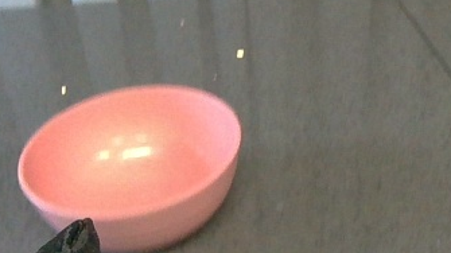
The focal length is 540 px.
please estimate depth for the bowl at <131, 164>
(Unit: centimeters) The estimated depth of the bowl at <131, 164> from the camera is 38.7 centimeters.
Which way should I jog the tool to line it up with the bowl at <131, 164>, left or right? Measured against the claw, the bowl at <131, 164> lies left.
